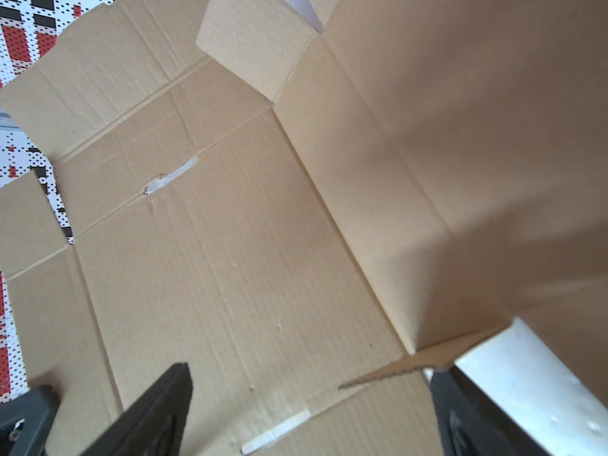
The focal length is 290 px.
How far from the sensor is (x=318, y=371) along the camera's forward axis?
14.7cm

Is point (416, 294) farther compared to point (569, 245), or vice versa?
point (416, 294)

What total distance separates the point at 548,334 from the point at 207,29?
21.2cm

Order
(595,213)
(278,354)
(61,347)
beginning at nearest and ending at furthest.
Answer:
(595,213)
(278,354)
(61,347)

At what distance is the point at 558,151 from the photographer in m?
0.090

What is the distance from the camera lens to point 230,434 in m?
0.151

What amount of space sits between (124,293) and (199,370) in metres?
0.067

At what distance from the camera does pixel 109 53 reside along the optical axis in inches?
7.66

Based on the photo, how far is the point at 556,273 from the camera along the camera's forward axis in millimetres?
95

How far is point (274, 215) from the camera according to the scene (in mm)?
171

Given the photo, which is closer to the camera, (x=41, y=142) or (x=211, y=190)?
(x=211, y=190)

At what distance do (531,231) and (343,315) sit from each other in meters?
0.087

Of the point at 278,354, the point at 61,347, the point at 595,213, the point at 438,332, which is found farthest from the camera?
the point at 61,347

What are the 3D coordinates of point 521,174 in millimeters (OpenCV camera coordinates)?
(75, -18, 99)

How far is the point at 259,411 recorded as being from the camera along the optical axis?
0.150 meters

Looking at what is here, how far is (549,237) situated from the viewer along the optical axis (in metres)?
0.095

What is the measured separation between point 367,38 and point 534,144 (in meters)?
0.090

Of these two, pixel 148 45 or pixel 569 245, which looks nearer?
pixel 569 245

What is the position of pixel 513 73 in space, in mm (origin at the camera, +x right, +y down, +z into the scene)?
(72, -50, 97)

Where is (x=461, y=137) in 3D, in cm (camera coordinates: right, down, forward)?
(6.2, -3.3, 11.2)

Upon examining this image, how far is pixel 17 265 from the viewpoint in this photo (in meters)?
0.197

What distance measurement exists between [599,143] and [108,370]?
0.790 feet

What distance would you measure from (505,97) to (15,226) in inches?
11.40
